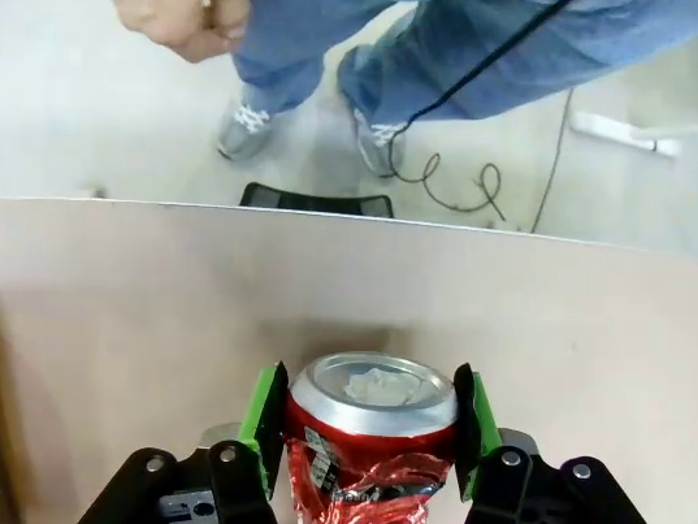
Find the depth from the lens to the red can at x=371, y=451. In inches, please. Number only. 4
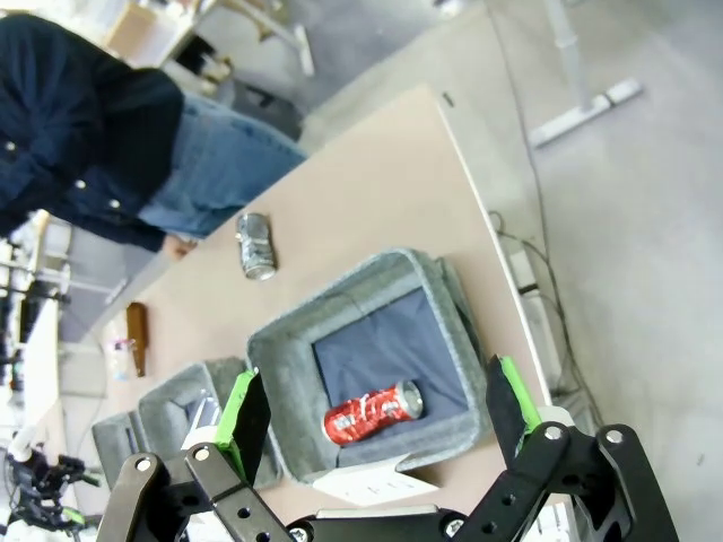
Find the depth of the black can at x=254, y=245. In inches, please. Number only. 25
